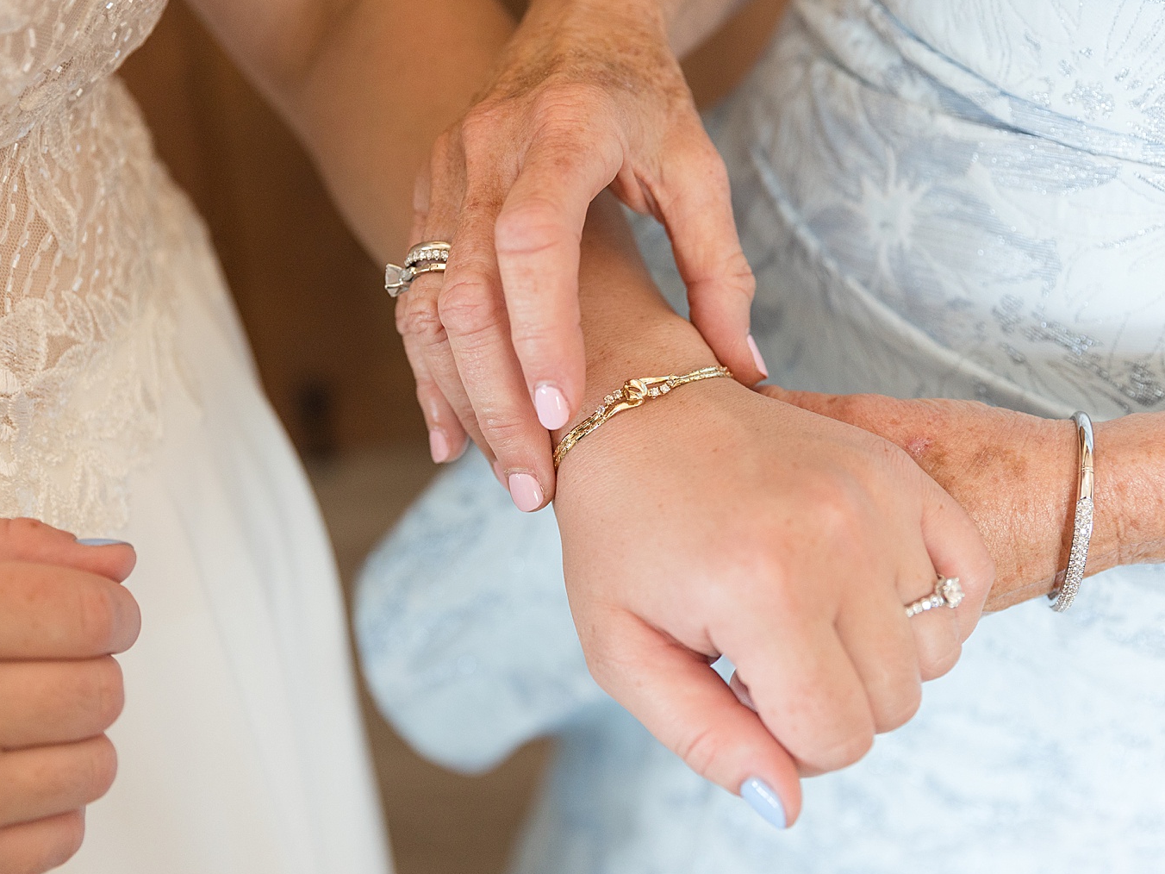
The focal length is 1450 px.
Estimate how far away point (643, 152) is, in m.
0.434
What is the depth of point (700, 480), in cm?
37.7
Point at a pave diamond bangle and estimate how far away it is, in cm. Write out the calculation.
Pixel: (1078, 517)
Endpoints: (1066, 610), (1086, 413)
Size in pixels = √((1086 - 1066)² + (610 - 413)²) = 198 px
Real size ≈ 5.7 cm
Depth = focal length × real size / size in pixels = 1450 × 5.7 / 198 = 41.7 cm
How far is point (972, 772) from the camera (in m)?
0.562
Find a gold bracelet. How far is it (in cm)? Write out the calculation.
Pixel: (632, 401)
Endpoints: (555, 449), (719, 365)
Size in pixels = √((719 - 555)² + (449 - 365)²) = 184 px
Real size ≈ 5.3 cm
Depth = focal length × real size / size in pixels = 1450 × 5.3 / 184 = 41.8 cm
